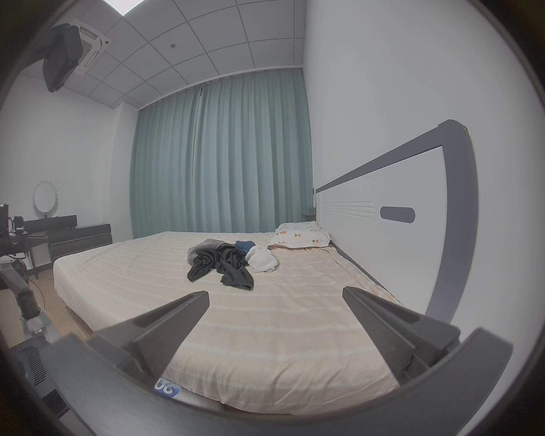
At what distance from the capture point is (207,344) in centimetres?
25.2

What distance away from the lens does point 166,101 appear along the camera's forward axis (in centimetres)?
191.6

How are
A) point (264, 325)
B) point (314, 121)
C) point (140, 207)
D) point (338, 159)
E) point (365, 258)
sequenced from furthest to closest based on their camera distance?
point (140, 207) > point (314, 121) > point (338, 159) > point (365, 258) > point (264, 325)

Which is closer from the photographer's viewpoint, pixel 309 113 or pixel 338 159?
pixel 338 159

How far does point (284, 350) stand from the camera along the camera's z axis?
0.24 m

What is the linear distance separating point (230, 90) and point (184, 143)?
112.6 cm

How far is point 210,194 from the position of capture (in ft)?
6.47

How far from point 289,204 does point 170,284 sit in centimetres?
165.4

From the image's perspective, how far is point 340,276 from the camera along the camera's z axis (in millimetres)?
551

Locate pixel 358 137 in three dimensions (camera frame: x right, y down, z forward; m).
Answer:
(0.385, -0.360, 0.545)

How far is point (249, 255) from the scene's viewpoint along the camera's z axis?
68.0 centimetres

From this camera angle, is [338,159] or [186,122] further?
[186,122]

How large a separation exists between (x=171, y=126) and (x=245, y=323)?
2.95 metres

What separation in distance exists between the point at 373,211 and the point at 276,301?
45.6 cm

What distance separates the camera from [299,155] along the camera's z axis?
1843 millimetres

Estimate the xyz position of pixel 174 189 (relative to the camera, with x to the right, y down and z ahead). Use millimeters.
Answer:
(-1539, -453, 2025)

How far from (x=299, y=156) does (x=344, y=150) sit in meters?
1.20

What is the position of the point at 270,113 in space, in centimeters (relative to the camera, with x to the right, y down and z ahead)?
(-2.8, -147.0, 179.8)

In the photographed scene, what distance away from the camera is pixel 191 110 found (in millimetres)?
1883

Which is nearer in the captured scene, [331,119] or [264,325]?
[264,325]

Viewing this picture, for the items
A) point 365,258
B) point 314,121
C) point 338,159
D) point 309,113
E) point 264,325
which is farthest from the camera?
point 309,113

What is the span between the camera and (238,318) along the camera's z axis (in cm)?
34.7

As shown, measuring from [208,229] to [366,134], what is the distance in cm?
207.8
